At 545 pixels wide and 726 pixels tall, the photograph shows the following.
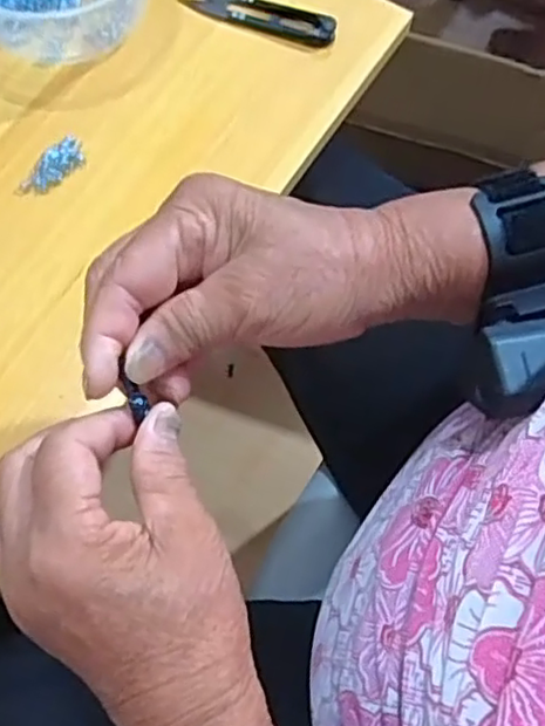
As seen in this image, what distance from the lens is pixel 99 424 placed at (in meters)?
0.280

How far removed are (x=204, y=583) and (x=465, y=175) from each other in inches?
33.77

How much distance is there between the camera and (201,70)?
504mm

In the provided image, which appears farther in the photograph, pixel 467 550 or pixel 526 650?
pixel 467 550

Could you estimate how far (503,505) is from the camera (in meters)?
0.266

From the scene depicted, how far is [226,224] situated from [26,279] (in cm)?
19.2

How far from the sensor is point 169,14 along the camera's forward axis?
0.515 m

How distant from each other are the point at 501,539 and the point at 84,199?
315 millimetres

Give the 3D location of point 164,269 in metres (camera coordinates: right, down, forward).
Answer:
(-0.041, -0.034, 0.286)

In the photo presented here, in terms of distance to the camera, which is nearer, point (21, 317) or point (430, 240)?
point (430, 240)

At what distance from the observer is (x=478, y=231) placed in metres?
0.301

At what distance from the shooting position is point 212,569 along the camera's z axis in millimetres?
257

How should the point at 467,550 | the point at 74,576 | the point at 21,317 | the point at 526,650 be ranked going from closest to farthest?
the point at 526,650, the point at 74,576, the point at 467,550, the point at 21,317

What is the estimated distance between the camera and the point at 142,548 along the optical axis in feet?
0.830

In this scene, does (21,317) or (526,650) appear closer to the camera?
(526,650)

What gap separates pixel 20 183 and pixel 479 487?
32.0 centimetres

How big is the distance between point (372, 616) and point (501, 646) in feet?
0.275

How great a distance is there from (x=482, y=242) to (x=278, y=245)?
3.15 inches

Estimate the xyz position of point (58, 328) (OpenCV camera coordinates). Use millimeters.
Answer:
(-120, -18, 415)

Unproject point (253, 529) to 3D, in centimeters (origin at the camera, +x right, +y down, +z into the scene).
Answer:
(-2.4, 20.5, 88.8)

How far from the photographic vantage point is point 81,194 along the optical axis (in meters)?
0.452

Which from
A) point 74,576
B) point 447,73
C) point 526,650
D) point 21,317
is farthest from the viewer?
point 447,73

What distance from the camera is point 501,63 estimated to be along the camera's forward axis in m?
0.878
